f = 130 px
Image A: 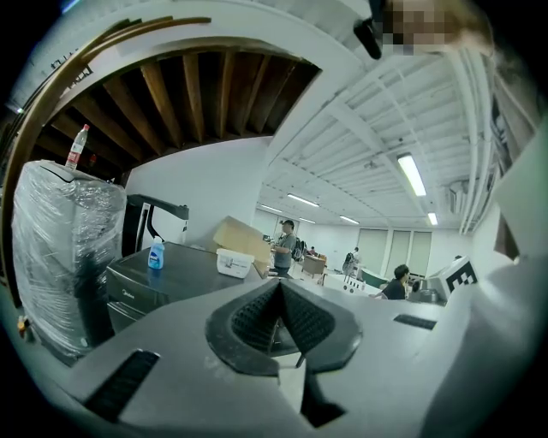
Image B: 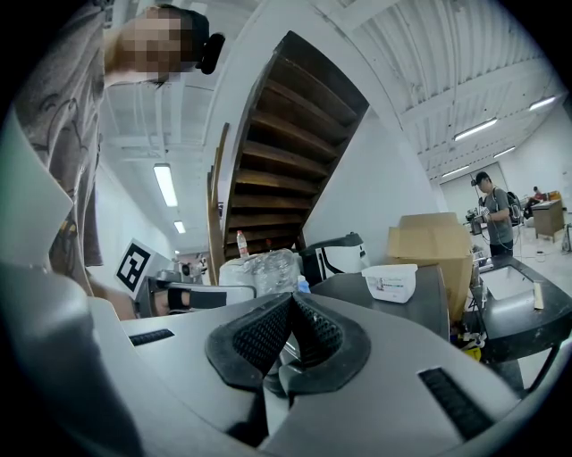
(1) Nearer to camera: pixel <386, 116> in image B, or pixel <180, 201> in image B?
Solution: pixel <386, 116> in image B
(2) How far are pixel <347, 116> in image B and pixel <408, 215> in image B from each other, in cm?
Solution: about 130cm
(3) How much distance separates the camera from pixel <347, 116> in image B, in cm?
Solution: about 124cm
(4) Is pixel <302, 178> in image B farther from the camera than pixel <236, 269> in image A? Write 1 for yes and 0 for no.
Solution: 1
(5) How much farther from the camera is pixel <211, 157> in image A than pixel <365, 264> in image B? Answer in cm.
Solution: 26cm
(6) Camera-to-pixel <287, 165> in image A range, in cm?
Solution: about 265cm
